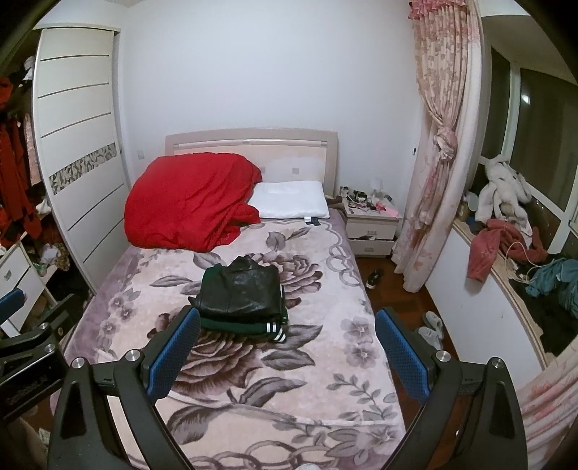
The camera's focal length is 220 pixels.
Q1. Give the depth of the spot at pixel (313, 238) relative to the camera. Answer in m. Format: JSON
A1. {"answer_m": 1.48}

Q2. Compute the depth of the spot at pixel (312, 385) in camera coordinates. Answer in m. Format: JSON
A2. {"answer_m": 0.72}

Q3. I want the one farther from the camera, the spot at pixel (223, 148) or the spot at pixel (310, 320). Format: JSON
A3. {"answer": "spot at pixel (223, 148)"}

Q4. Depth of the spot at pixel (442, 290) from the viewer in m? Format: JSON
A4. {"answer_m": 1.43}

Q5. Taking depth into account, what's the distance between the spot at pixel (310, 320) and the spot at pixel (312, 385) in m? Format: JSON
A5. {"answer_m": 0.32}

